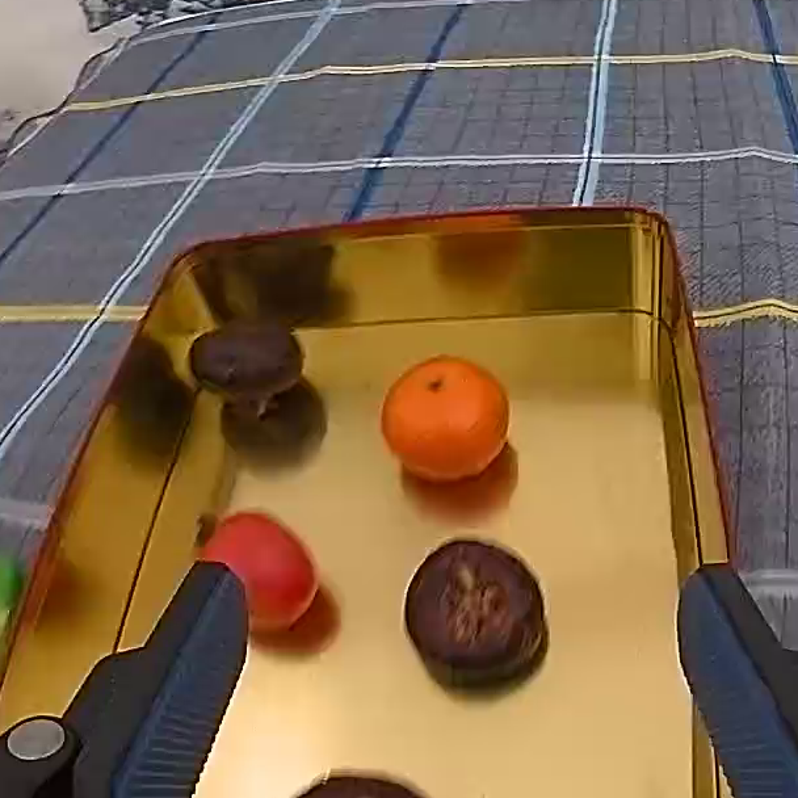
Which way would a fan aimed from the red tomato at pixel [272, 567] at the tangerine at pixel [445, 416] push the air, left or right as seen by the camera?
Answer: right
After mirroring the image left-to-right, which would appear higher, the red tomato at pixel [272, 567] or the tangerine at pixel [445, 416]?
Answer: the tangerine
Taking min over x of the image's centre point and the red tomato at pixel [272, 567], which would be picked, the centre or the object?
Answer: the object
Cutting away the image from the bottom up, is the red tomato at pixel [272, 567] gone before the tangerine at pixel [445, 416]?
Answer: yes
